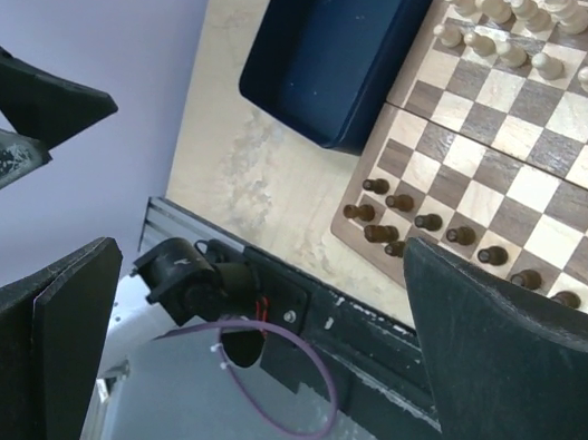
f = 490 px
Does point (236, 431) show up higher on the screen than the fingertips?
No.

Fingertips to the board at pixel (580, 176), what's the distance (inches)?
11.6 inches.

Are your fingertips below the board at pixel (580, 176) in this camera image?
Yes.

